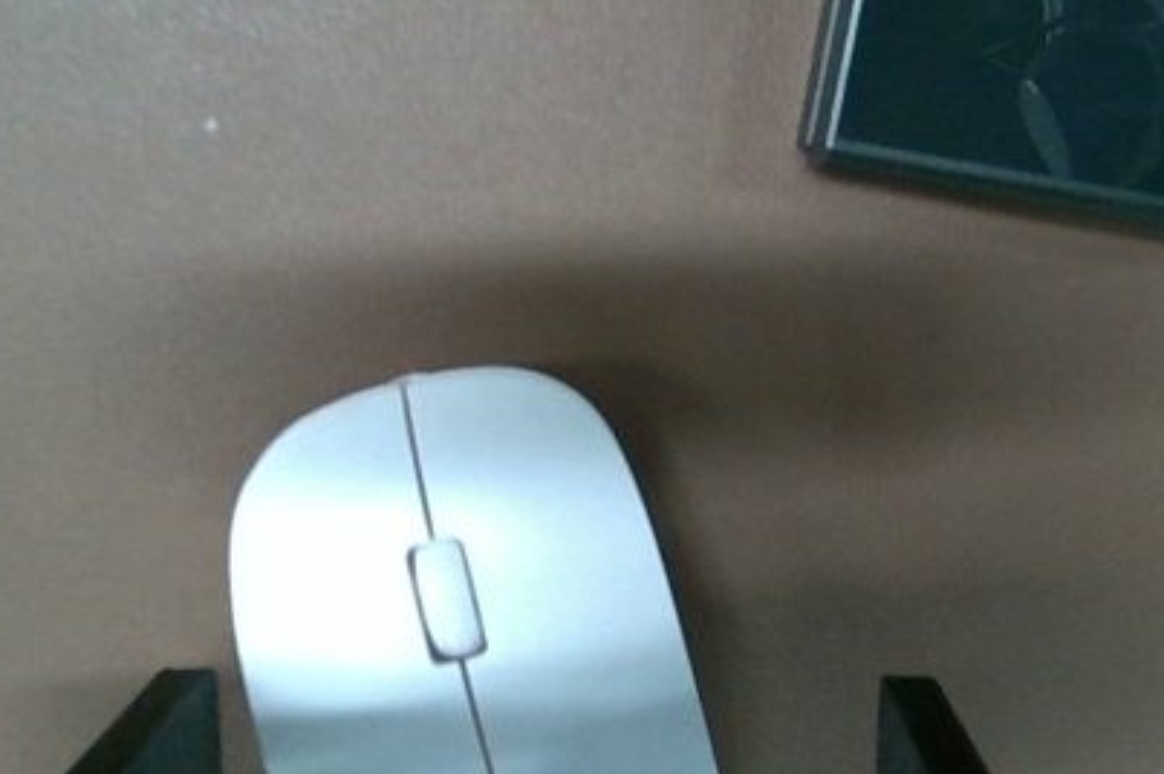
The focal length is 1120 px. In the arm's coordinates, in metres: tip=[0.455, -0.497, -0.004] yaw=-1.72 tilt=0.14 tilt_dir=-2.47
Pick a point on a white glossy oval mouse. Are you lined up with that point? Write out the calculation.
White glossy oval mouse: at (475, 665)
Where the gripper would land: (551, 701)
Gap right in the picture ≈ -0.010 m
Gap up in the picture ≈ 0.015 m
Picture right, in the arm's axes = (cos(yaw), sin(yaw)) = (cos(-1.72), sin(-1.72)) = (-0.149, -0.989)
Picture up, in the arm's axes = (-sin(yaw), cos(yaw)) = (0.989, -0.149)
Move = gap right × picture right + gap up × picture up = -0.010 × (-0.149, -0.989) + 0.015 × (0.989, -0.149) = (0.016, 0.008) m
New position = tip + move = (0.455, -0.497) + (0.016, 0.008) = (0.471, -0.489) m
Distance to move = √(0.016² + 0.008²) = 0.018 m
Lined up (within 0.02 m)? 0.018 < 0.02, so yes
